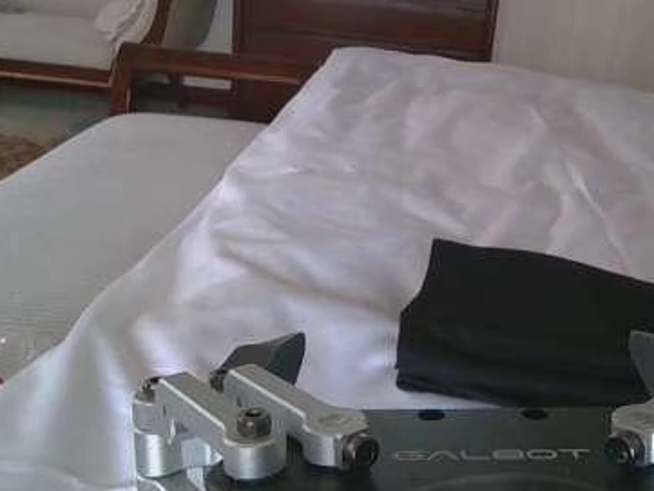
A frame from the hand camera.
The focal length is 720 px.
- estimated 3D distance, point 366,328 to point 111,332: 0.5 ft
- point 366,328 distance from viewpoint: 1.6 ft
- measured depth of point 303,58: 10.4 ft
